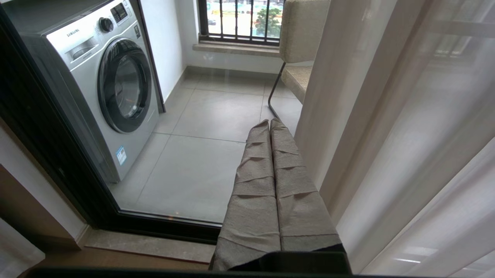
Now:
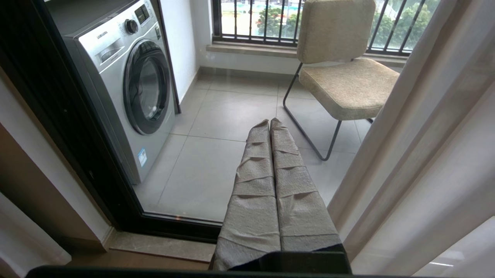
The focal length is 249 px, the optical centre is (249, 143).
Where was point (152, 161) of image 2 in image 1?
[132, 160]
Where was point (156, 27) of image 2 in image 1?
[135, 25]
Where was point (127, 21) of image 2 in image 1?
[101, 19]
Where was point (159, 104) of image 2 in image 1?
[139, 103]
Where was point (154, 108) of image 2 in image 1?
[135, 107]
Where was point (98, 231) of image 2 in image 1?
[71, 229]
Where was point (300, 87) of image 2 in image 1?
[284, 86]
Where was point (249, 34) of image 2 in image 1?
[235, 34]
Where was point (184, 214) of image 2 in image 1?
[163, 212]
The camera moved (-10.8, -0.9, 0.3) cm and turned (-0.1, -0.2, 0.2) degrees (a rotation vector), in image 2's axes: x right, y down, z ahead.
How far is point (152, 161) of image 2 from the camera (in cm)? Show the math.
In image 1: (132, 160)
Lens distortion: small
Without the rotation = (132, 160) rotated by (0.1, 0.2, -0.2) degrees = (133, 160)
Disparity in x = 133 - 152 = -19 px
Pixels from centre = 133 - 249 = -116 px
Depth = (focal length × move right - pixels from centre × move ahead) / disparity = (249 × (-10.8) - (-116) × 0.3) / (-19) = (-2689.2 - (-34.8)) / (-19) = -2654.4 / (-19) = 139.7 cm
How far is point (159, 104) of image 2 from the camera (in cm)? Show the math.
In image 1: (139, 103)
Lens distortion: small
Without the rotation = (139, 103) rotated by (0.1, 0.2, -0.2) degrees = (140, 103)
Disparity in x = 140 - 159 = -19 px
Pixels from centre = 140 - 249 = -109 px
Depth = (focal length × move right - pixels from centre × move ahead) / disparity = (249 × (-10.8) - (-109) × 0.3) / (-19) = (-2689.2 - (-32.7)) / (-19) = -2656.5 / (-19) = 139.8 cm
